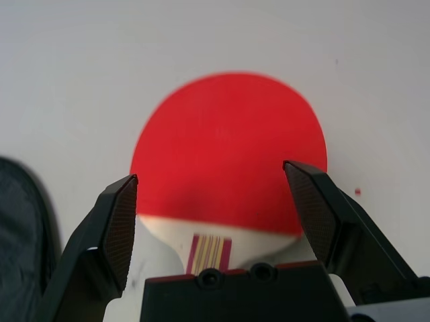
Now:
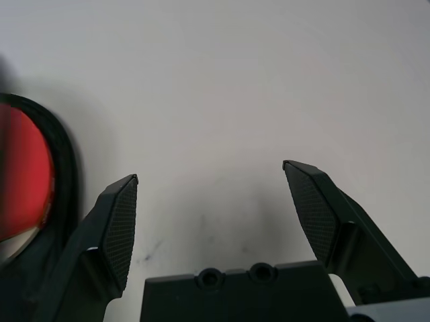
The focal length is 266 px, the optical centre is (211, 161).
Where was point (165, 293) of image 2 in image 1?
on the gripper
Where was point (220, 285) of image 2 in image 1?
on the gripper
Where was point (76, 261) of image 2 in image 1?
on the gripper
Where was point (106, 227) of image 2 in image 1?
on the gripper
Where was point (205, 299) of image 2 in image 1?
on the gripper
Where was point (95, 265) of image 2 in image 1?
on the gripper
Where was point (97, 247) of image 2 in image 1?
on the gripper
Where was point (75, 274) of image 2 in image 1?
on the gripper
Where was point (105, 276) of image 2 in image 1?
on the gripper
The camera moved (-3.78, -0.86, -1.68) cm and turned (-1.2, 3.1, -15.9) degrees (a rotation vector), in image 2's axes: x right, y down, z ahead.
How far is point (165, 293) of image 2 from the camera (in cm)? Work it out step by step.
In image 1: it moves with the camera, so can't triangulate
Depth by eye ≈ 6.3 cm
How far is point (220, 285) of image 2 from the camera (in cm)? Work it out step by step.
In image 1: it moves with the camera, so can't triangulate
Depth by eye ≈ 6.4 cm
